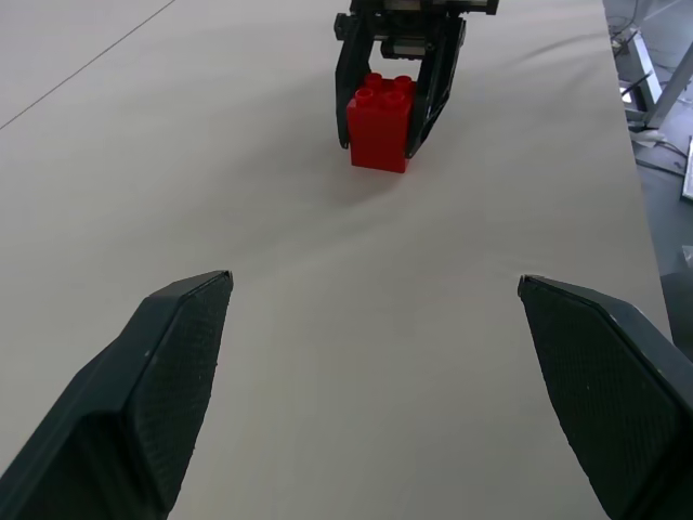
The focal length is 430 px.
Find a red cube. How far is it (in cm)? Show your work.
Pixel: (381, 120)
Edges: (373, 168), (383, 78)
Apparent size = √((383 - 373)² + (168 - 78)²) = 91 px
Actual size ≈ 4.9 cm
Distance from the camera = focal length × actual size / apparent size = 430 × 4.9 / 91 = 23.2 cm
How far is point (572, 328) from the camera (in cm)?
8.0
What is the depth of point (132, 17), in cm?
44.0
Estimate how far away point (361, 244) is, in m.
0.209
